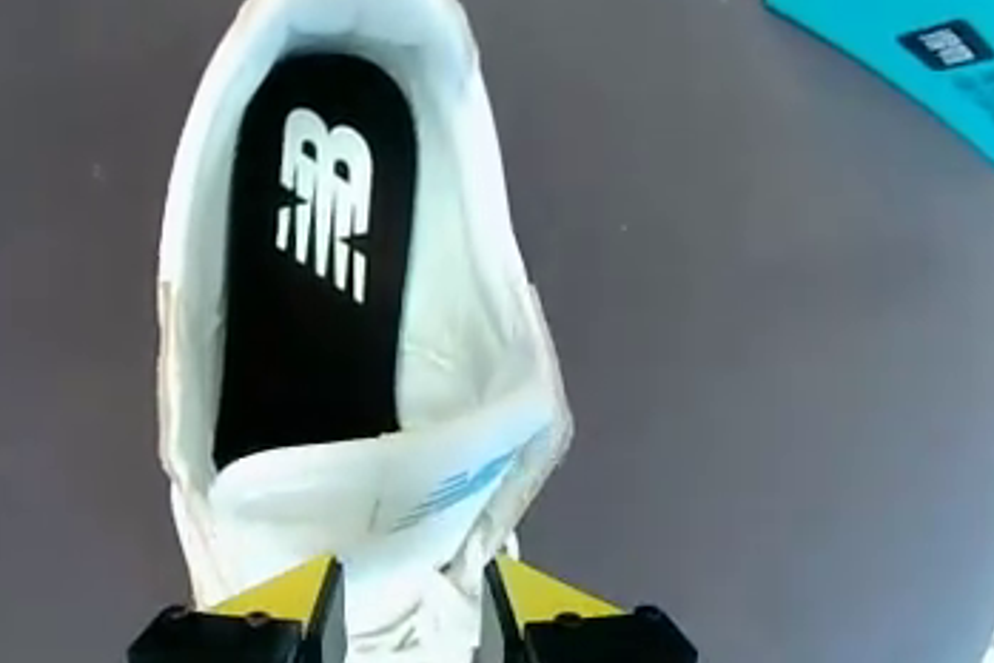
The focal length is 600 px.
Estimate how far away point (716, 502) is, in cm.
27.7
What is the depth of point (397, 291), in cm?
19.0
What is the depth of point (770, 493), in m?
0.287
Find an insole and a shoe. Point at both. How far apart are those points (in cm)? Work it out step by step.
Insole: at (328, 152), depth: about 17.9 cm
Shoe: at (365, 414), depth: about 19.5 cm
Gap across the image: about 8.3 cm
Depth gap = 19.5 - 17.9 = 1.6 cm
Distance = sqrt(gap across the image^2 + depth gap^2) = sqrt(8.3^2 + 1.6^2) = 8.5 cm
